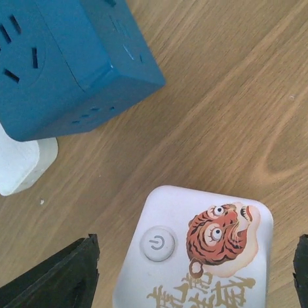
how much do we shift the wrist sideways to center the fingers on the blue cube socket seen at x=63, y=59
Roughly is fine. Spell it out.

forty-nine millimetres to the left

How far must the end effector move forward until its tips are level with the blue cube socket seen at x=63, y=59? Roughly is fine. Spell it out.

thirty millimetres

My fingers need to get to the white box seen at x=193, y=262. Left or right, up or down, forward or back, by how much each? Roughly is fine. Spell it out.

one millimetre to the left, six millimetres down, one millimetre forward

